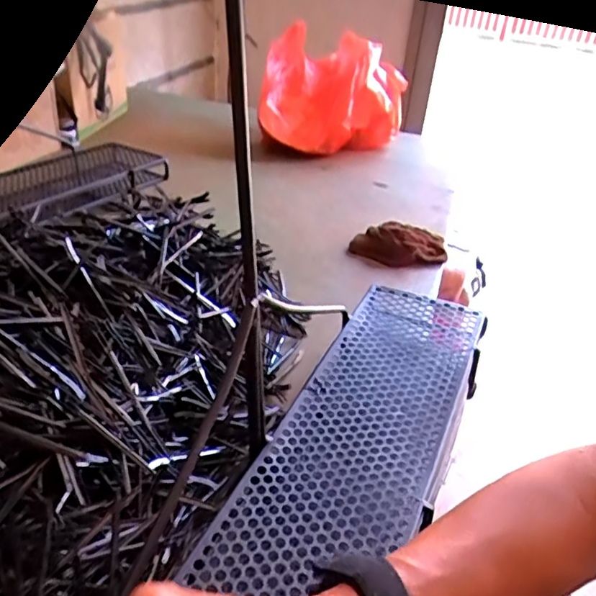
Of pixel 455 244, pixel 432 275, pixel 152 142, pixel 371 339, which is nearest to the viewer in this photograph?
pixel 371 339

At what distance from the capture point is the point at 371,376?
0.564m

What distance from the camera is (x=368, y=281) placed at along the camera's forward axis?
85.1 centimetres

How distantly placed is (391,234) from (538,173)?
22.9 cm

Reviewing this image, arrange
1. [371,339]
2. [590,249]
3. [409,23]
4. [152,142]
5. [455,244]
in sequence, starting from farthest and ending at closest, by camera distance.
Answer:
[409,23], [152,142], [455,244], [371,339], [590,249]

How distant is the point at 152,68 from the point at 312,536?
1.512 metres

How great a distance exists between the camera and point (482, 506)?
12.02 inches

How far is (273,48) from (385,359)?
2.949ft

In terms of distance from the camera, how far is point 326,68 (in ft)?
4.077

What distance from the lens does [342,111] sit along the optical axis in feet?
3.739

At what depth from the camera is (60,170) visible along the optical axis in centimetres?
102.3

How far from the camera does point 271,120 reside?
1.171 metres

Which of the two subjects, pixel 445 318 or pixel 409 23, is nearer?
pixel 445 318

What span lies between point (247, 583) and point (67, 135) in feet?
3.419

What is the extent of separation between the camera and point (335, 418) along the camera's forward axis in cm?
51.9

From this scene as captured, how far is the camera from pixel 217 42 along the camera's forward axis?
1.825 m

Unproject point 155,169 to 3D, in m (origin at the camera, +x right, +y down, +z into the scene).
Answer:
(-0.257, -0.232, 0.998)

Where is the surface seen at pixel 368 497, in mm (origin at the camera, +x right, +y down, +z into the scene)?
(56, 161, 445)

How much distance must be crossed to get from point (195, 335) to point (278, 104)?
0.755 metres

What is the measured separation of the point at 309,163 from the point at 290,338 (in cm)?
53.9

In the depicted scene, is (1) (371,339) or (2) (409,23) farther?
(2) (409,23)

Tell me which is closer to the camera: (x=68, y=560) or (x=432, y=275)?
(x=68, y=560)

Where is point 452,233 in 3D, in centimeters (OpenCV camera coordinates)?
(31.7, -13.2, 113.6)
